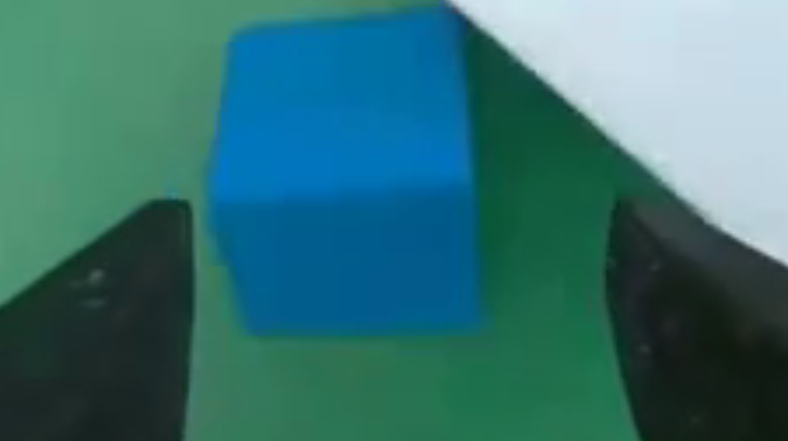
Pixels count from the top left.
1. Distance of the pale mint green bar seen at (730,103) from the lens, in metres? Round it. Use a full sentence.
In this image, the depth of the pale mint green bar seen at (730,103) is roughly 0.13 m.
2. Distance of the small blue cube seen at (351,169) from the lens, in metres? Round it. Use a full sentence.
In this image, the depth of the small blue cube seen at (351,169) is roughly 0.12 m.
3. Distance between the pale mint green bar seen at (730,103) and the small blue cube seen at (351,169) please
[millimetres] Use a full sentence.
Measured point to point, the pale mint green bar seen at (730,103) and the small blue cube seen at (351,169) are 45 mm apart.
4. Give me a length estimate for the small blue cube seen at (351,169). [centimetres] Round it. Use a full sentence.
Physically, the small blue cube seen at (351,169) is about 4 cm in length.
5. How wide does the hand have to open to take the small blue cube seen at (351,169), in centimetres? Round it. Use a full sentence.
The real width of the small blue cube seen at (351,169) is roughly 3 cm.
